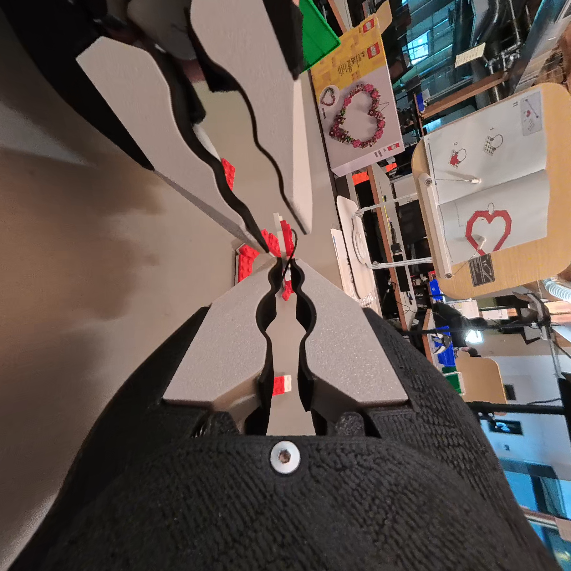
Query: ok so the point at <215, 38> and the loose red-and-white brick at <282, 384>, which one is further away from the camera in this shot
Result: loose red-and-white brick at <282, 384>
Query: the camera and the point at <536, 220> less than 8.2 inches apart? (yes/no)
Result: no
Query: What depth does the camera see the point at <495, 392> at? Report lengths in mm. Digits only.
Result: 1546
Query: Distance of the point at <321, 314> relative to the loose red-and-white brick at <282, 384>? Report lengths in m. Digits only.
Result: 0.184
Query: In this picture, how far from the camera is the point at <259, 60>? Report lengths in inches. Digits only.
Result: 3.5
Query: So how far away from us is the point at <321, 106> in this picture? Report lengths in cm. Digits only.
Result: 51.7
